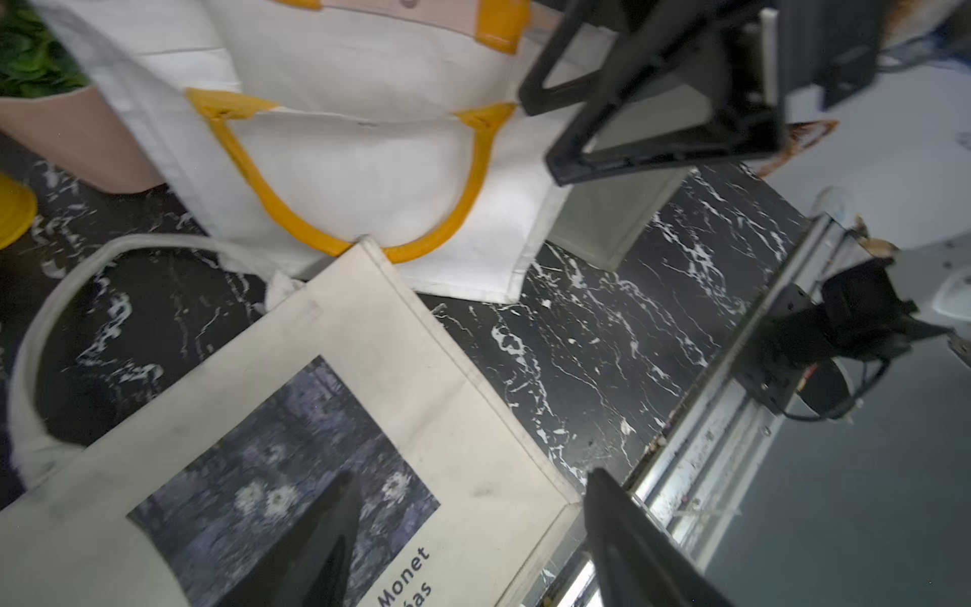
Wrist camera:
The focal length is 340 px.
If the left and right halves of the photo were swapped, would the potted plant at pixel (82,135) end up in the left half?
No
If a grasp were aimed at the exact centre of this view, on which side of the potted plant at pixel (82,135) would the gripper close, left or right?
Right
